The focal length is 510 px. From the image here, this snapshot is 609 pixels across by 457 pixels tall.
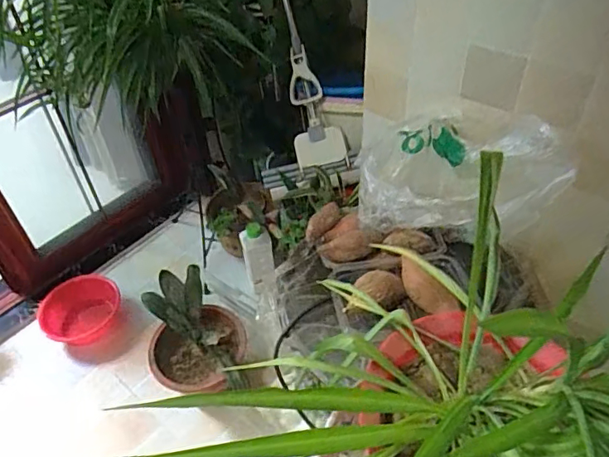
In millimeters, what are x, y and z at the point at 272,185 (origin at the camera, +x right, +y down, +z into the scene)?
(-98, -131, 1525)

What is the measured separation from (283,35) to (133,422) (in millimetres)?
1221

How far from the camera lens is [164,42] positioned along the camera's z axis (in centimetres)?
109.5

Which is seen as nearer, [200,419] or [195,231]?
[200,419]

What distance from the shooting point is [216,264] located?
167.5 cm

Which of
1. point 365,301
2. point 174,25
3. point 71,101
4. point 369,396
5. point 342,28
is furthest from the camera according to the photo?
point 342,28

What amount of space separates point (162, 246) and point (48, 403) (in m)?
0.637

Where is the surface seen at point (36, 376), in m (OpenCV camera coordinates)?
(-0.833, 0.460, 1.568)

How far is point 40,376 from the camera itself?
61.73 inches

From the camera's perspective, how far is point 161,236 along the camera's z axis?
191.2 centimetres

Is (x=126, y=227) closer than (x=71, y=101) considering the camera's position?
No

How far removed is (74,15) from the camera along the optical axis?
1.062 m

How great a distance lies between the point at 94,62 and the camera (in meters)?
1.119

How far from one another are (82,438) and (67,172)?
2.695ft

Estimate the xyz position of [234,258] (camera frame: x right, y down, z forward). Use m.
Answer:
(-0.233, 0.099, 1.693)

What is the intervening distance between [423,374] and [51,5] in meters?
1.064

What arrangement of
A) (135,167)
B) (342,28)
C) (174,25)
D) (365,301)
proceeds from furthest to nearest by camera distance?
(135,167)
(342,28)
(174,25)
(365,301)

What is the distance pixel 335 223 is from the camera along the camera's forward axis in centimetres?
100.3

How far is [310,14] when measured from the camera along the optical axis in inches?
64.78

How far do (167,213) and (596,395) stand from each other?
1728 mm

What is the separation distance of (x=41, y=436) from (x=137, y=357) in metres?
0.332

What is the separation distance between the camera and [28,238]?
5.552ft

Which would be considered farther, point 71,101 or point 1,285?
point 1,285
